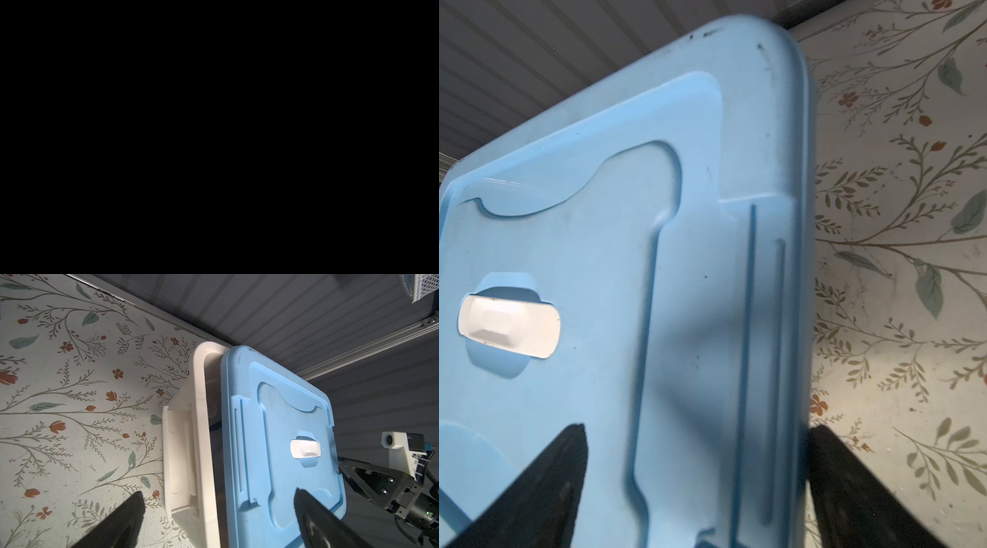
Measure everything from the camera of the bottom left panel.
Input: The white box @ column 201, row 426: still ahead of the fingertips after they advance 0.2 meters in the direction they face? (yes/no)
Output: No
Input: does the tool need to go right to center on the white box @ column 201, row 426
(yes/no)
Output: No
